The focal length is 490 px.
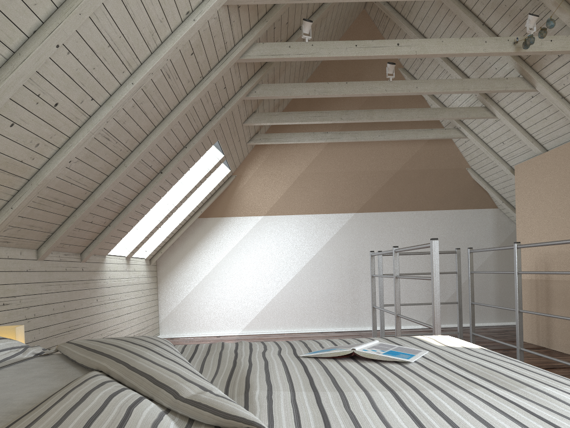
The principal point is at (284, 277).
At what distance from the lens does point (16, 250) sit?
7.97ft

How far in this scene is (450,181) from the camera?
520 cm

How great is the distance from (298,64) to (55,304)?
101 inches

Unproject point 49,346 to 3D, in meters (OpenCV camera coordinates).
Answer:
(-1.32, 0.39, 2.75)

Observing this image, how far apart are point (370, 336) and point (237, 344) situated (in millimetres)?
3507

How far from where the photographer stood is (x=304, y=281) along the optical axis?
5.38m

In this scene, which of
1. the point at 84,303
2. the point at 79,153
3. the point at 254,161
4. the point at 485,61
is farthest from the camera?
the point at 254,161

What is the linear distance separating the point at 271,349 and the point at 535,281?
3370 millimetres

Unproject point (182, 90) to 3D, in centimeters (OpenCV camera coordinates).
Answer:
(-54, -98, 255)

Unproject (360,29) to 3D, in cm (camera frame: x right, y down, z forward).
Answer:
(66, -216, 427)

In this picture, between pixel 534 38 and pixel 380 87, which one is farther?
pixel 380 87

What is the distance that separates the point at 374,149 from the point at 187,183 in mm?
1954

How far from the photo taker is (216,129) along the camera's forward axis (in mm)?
3500

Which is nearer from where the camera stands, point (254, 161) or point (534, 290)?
point (534, 290)

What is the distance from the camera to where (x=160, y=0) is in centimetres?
181

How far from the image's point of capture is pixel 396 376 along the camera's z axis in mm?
1013

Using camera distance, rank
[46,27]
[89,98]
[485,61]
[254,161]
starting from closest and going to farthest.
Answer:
[46,27], [89,98], [485,61], [254,161]

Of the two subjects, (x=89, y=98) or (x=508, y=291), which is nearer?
(x=89, y=98)

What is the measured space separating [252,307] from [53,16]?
409 centimetres

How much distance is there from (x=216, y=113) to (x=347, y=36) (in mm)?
1774

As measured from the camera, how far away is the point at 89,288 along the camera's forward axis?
339 centimetres

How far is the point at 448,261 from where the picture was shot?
5411 mm

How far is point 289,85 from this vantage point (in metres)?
3.33
